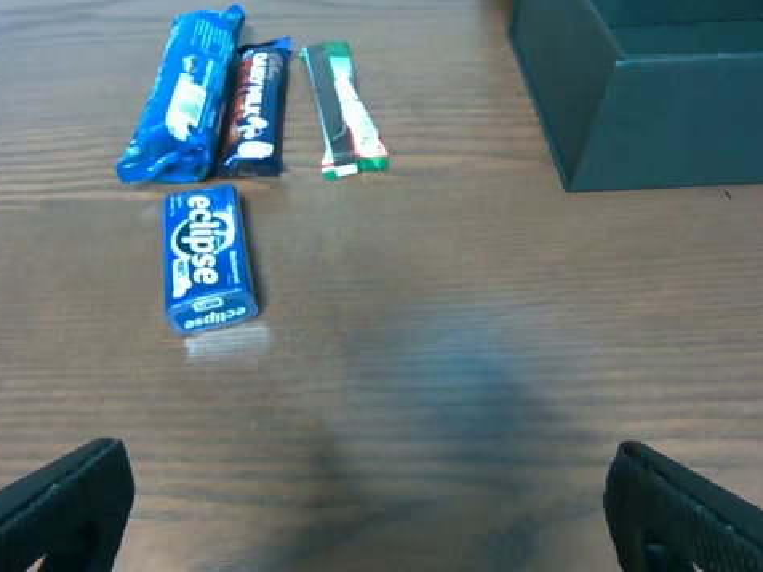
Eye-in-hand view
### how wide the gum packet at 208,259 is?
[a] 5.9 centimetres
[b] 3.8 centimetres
b

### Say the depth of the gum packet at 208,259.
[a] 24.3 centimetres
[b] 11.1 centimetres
a

